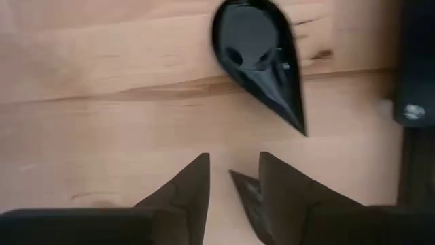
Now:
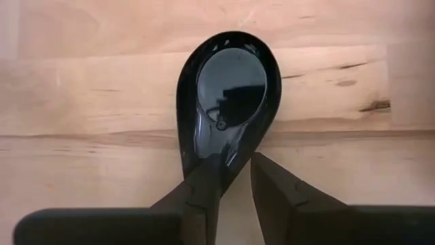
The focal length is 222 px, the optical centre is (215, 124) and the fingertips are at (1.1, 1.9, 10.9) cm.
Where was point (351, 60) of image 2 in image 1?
[305, 17]
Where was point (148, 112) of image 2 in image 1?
[149, 72]
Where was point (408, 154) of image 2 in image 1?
[345, 89]
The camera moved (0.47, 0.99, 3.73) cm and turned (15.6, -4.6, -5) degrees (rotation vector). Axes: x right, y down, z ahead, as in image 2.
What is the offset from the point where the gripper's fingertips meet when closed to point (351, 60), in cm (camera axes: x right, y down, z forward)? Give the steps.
Match in image 1: (305, 17)
Lens distortion: small
Without the rotation = (305, 17) rotated by (-15.6, 4.6, 5) degrees = (324, 90)
Shift in y = 90 - 60 = 30 px
Pixels from centre = 90 - 124 = -34 px
Depth = (focal length * move down - pixels from centre * move ahead) / shift = (222 * 0.99 - (-34) * 3.73) / 30 = (219.78 - (-126.82)) / 30 = 346.6 / 30 = 11.6 cm
Right of the camera = (x - centre x) * depth / focal length = (351 - 215) * 11.6 / 222 = 7.1 cm
Down from the camera = (y - centre y) * depth / focal length = (60 - 124) * 11.6 / 222 = -3.3 cm
Offset = (right, down, depth) - fingertips = (7.1, -3.3, 11.6) - (1.1, 1.9, 10.9) = (6.0, -5.2, 0.7) cm
Is that point where the fingertips would close? no
